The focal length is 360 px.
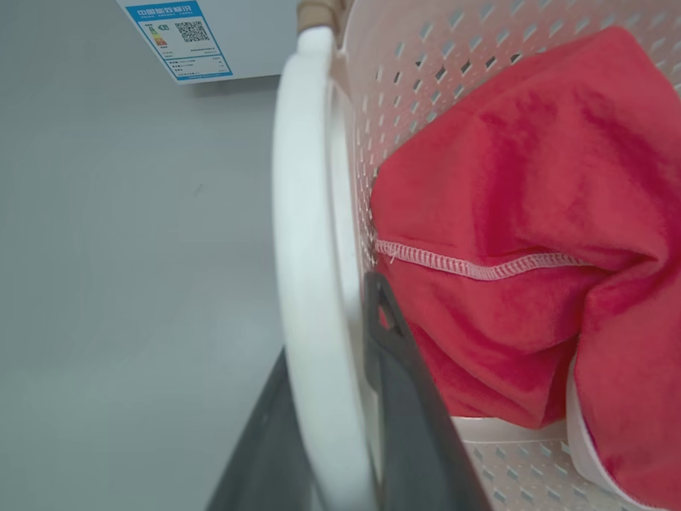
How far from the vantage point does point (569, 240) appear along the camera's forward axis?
13.8 cm

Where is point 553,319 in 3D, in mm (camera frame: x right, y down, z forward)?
(91, 27, 150)

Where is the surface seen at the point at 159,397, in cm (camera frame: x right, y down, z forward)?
(-15.3, 12.1, 30.1)

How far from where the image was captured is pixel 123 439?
294mm

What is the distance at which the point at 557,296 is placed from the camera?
0.150 m

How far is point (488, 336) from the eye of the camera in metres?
0.155

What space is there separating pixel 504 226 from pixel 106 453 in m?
0.350

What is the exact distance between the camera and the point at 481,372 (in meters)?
0.158

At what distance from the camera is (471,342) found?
0.160 meters

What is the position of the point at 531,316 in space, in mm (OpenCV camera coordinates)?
(83, 27, 152)

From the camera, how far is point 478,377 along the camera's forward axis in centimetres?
15.9

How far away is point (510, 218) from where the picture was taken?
0.149 m

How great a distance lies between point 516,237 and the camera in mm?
148

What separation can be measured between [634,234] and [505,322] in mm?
58

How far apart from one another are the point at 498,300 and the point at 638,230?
5.7cm
